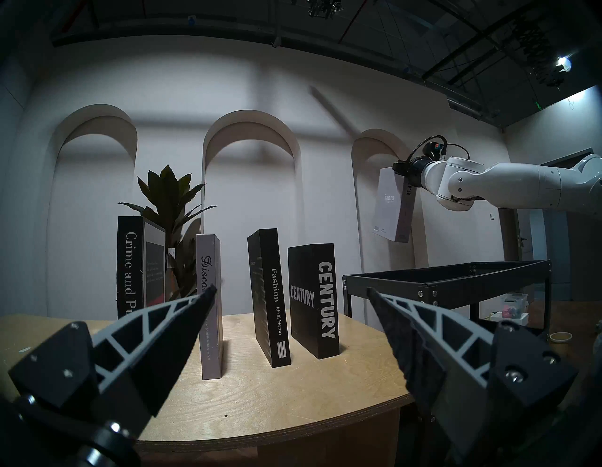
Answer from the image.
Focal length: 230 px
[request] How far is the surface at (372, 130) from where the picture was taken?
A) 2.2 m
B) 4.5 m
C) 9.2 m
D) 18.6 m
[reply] A
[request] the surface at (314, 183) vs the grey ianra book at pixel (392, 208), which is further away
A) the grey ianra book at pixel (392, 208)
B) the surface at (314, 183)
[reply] B
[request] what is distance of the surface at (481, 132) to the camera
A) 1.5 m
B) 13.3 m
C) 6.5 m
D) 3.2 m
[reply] D
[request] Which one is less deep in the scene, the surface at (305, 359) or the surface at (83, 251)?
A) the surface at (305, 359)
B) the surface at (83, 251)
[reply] A
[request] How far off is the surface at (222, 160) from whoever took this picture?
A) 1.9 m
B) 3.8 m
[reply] A
